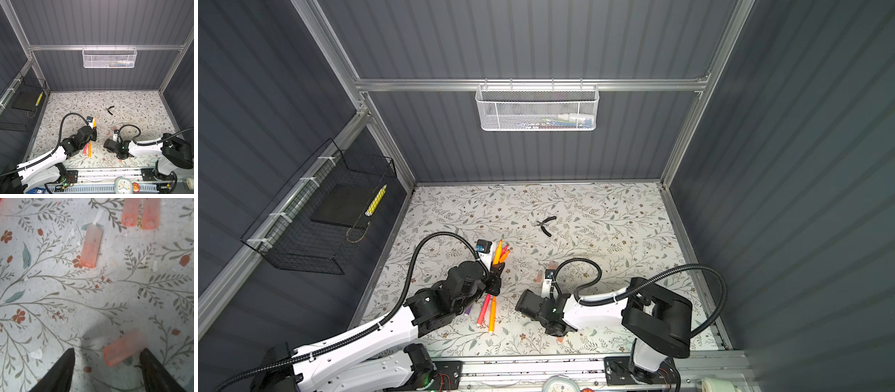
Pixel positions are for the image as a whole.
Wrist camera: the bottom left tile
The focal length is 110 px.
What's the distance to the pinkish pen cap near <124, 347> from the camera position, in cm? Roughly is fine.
10 cm.
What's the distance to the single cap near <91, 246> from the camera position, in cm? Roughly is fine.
10 cm.
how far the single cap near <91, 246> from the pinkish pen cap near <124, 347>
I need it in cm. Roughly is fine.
9 cm.
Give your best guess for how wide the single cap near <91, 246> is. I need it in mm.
16 mm.
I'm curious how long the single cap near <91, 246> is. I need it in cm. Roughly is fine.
4 cm.
